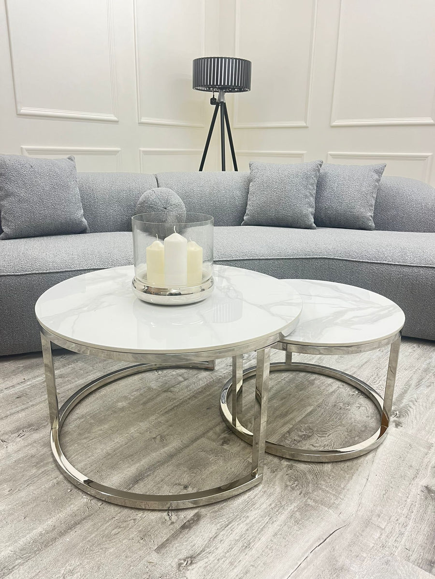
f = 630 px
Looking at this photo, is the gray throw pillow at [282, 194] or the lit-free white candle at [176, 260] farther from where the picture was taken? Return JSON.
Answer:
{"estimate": "gray throw pillow"}
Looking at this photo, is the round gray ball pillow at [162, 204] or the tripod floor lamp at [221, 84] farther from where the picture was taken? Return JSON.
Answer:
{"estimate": "tripod floor lamp"}
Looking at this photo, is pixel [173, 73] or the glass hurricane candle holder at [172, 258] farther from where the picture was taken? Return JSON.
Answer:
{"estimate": "pixel [173, 73]"}
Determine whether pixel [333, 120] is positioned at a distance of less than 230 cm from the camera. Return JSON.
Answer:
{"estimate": false}
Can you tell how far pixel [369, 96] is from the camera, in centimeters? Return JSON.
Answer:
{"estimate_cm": 444}
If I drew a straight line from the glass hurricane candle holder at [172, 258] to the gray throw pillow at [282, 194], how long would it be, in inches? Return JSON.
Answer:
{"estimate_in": 61}
